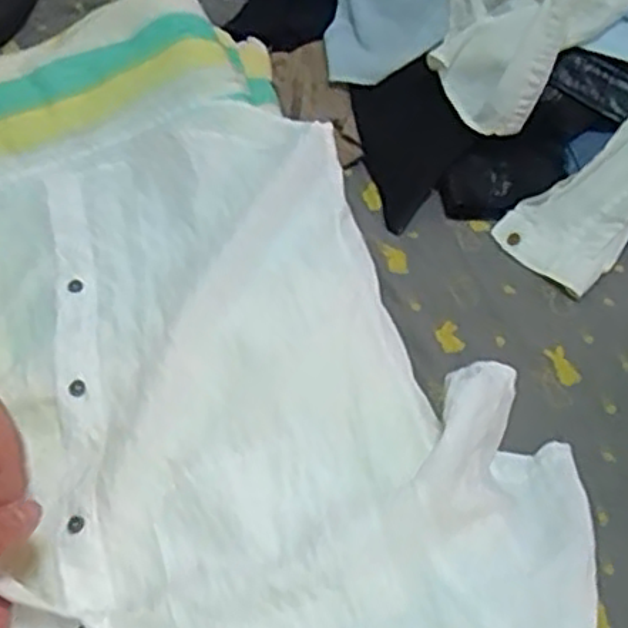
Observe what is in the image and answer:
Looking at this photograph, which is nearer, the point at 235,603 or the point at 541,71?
the point at 235,603

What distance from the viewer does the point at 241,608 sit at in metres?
0.512

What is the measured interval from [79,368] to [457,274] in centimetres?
37.4

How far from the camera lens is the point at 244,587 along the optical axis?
0.516 metres

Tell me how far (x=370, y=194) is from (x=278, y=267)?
24.7 centimetres

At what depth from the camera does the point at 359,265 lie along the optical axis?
0.677 m

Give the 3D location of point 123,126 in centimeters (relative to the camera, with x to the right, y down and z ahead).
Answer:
(-17.3, -17.2, 77.2)

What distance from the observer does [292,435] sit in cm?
58.3

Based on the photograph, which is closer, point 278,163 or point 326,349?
point 326,349

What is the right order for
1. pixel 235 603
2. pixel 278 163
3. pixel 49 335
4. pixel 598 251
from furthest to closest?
pixel 598 251 > pixel 278 163 > pixel 49 335 > pixel 235 603

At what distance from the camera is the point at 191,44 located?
0.805 m

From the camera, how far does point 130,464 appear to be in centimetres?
57.6

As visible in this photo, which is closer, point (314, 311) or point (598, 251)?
point (314, 311)

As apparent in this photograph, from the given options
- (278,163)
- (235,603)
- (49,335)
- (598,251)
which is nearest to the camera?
(235,603)

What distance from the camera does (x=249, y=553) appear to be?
21.33 inches

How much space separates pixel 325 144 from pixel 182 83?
0.154 meters

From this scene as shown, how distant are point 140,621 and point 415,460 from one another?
0.673ft

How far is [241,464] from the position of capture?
0.573m

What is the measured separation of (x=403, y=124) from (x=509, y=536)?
18.81 inches

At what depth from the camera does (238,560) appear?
1.781 ft

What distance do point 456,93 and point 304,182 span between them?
9.72 inches

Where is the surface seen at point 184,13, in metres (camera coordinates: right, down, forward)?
(-0.126, -0.297, 0.826)

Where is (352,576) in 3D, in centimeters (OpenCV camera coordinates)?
(2.5, 16.6, 51.8)
